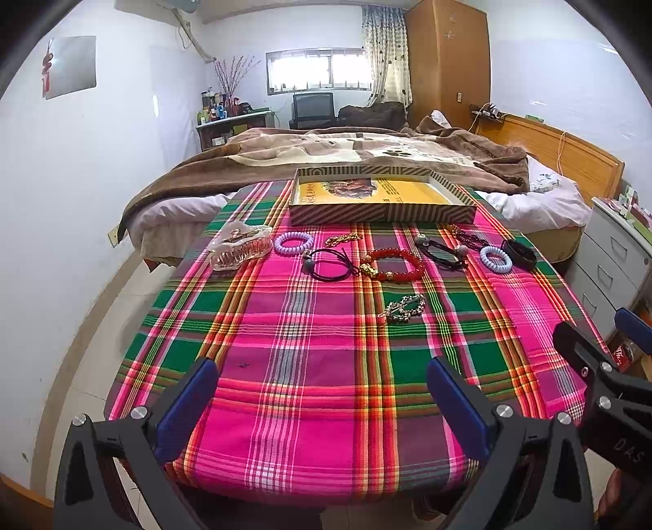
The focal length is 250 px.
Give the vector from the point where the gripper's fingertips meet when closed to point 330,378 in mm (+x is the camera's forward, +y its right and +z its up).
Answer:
(59, 6, -40)

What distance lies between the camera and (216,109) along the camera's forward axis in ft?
6.323

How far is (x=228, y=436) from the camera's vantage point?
15.1cm

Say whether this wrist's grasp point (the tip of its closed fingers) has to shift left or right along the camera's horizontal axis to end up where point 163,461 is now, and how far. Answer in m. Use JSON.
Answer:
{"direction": "left", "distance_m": 0.050}

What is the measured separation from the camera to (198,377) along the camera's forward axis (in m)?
0.088

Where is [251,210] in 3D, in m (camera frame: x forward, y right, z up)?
(0.450, -0.137, 0.143)

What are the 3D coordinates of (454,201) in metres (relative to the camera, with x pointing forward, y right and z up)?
(0.447, 0.270, 0.173)

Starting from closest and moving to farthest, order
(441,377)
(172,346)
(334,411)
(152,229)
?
(441,377) → (334,411) → (172,346) → (152,229)

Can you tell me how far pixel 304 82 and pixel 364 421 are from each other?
3039 mm

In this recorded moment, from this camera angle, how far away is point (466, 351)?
19.8cm

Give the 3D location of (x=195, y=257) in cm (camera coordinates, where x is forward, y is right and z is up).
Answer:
(33.6, -18.9, 4.1)

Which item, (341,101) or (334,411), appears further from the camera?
(341,101)

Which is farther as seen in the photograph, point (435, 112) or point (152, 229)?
point (435, 112)

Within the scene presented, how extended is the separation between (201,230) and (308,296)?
0.510m

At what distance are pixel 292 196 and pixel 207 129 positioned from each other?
2.422 meters

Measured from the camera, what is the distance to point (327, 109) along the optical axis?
7.164 ft

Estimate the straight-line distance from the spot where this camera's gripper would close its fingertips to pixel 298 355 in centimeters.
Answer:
8.4

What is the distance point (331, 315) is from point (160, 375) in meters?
0.177

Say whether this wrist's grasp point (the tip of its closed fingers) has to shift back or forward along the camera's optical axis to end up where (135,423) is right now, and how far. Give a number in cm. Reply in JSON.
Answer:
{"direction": "back", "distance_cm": 7.7}

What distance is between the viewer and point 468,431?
0.209 feet

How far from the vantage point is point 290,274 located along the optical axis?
11.54 inches

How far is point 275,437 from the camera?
153 millimetres

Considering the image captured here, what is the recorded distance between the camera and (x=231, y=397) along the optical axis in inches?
6.97

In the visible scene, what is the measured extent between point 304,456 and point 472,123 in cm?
250.6

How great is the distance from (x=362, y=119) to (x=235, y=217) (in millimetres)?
2225

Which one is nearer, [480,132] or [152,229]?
[152,229]

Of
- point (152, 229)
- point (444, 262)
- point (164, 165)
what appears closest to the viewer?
point (444, 262)
